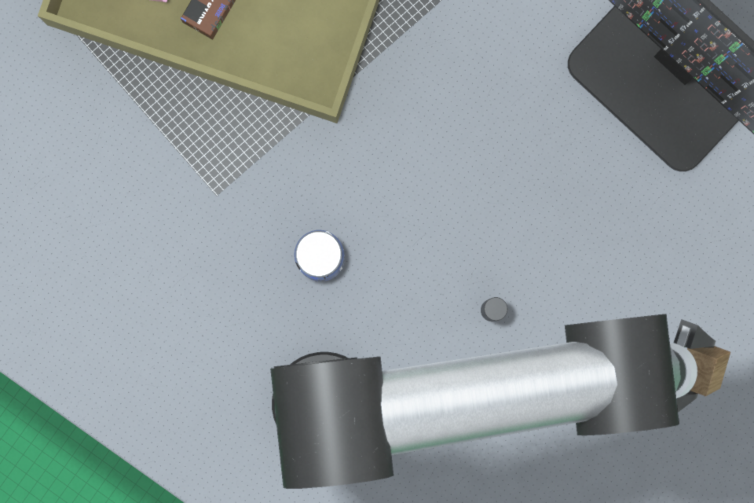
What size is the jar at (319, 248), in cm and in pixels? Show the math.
Physical size ≈ 6.3 cm
Edge pixels: (319, 230), (319, 280)
Size in pixels = 280 − 230 = 50 px
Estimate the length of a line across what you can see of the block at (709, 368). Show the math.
Physical size ≈ 5.0 cm
Edge pixels: (708, 348), (711, 393)
Size in pixels = √((711 − 708)² + (393 − 348)²) = 45 px
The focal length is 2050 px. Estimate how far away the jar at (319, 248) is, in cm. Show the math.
Distance from the camera = focal length × physical size ÷ size in pixels = 2050 × 6.3 ÷ 50 = 258.3 cm
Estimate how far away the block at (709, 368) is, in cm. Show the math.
Distance from the camera = focal length × physical size ÷ size in pixels = 2050 × 5.0 ÷ 45 = 227.8 cm
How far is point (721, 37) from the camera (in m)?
2.27
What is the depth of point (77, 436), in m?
3.40
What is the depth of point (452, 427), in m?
1.90
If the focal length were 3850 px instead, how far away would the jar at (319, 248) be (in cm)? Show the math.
Distance from the camera = focal length × physical size ÷ size in pixels = 3850 × 6.3 ÷ 50 = 485.1 cm
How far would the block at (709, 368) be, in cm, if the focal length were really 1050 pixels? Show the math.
Distance from the camera = focal length × physical size ÷ size in pixels = 1050 × 5.0 ÷ 45 = 116.7 cm
